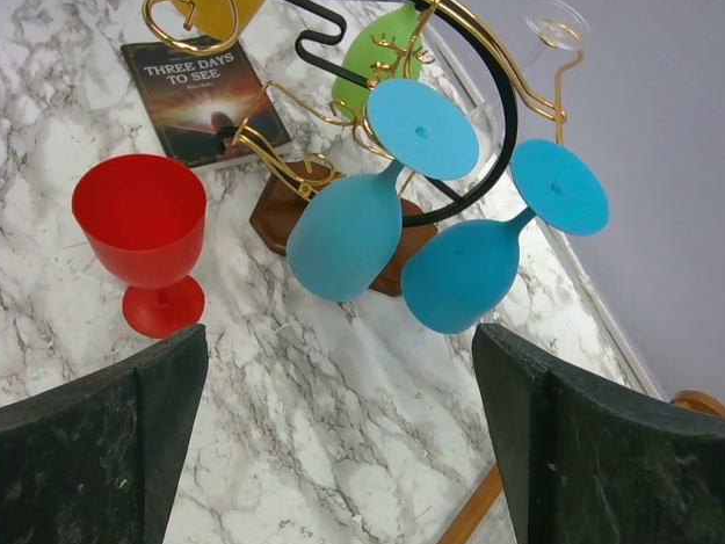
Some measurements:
<question>Checking: how far is the spot at pixel (621, 497) from my camera right now (cm)?</question>
<answer>I'd estimate 6.8 cm.</answer>
<question>How far away from the viewer does the spot at pixel (297, 397) sit (cm)?</question>
<answer>Close to 44.3 cm.</answer>
<question>Can you tell how far the spot at pixel (317, 335) is from the camera (cm)?</question>
<answer>That's 47.9 cm.</answer>
<question>Could you estimate how far the spot at pixel (567, 393) is from the camera (cm)?</question>
<answer>It's about 8.7 cm away.</answer>
<question>For the spot at pixel (169, 103) and the spot at pixel (465, 462), whose distance to the camera is larger?</question>
<answer>I think the spot at pixel (169, 103).</answer>
<question>What's the distance from my viewpoint to the spot at pixel (200, 333) (cm)?</question>
<answer>The camera is 14.2 cm from the spot at pixel (200, 333).</answer>
